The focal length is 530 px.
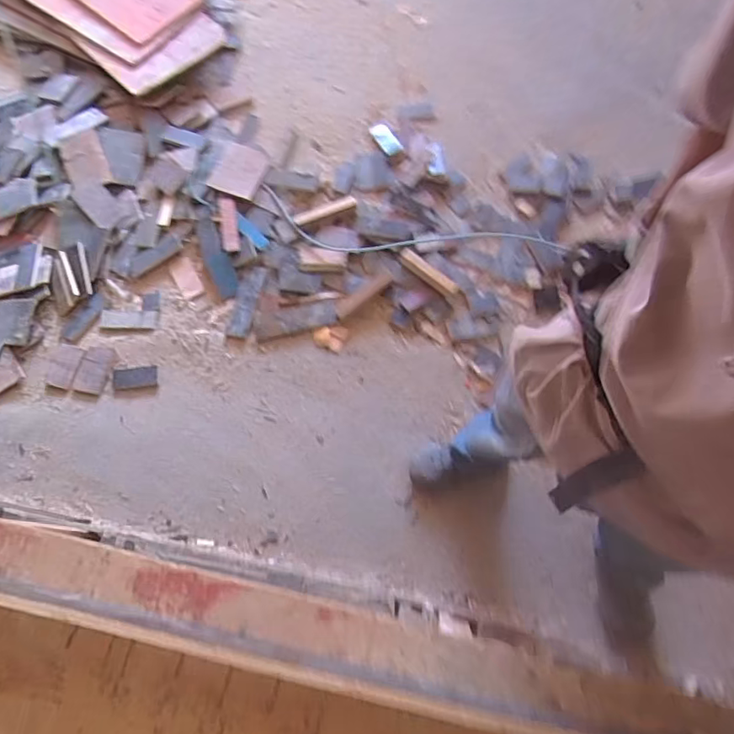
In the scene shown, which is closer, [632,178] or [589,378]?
[589,378]

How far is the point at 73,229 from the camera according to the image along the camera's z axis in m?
1.827

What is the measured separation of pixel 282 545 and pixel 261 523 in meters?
0.086

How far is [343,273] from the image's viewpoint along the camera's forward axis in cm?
173.4

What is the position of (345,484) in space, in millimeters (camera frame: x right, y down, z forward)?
(-61, 336, 1514)

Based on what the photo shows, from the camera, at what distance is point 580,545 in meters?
1.393

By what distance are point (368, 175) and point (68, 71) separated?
1.322 metres

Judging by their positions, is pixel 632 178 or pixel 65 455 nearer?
pixel 65 455

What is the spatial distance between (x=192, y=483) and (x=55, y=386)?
558mm

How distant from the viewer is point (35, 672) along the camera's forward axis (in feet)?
2.582

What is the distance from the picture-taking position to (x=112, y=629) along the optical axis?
659mm

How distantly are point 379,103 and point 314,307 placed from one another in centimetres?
93.4

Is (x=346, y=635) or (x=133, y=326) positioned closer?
(x=346, y=635)

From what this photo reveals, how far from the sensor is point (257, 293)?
1.737 m

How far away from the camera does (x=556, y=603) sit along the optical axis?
4.368ft

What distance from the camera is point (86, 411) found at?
162.8 centimetres

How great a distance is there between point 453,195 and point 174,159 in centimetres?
101.4

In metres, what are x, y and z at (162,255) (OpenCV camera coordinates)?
(-0.699, -0.381, 1.805)

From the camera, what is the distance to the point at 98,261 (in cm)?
181.9

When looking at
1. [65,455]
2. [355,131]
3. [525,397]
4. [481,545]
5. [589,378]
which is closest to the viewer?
[589,378]

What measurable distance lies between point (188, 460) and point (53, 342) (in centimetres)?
63.3

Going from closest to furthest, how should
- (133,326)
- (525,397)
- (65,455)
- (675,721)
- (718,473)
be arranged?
1. (718,473)
2. (525,397)
3. (675,721)
4. (65,455)
5. (133,326)

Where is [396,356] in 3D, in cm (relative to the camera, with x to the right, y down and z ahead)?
(9.0, -3.3, 164.8)
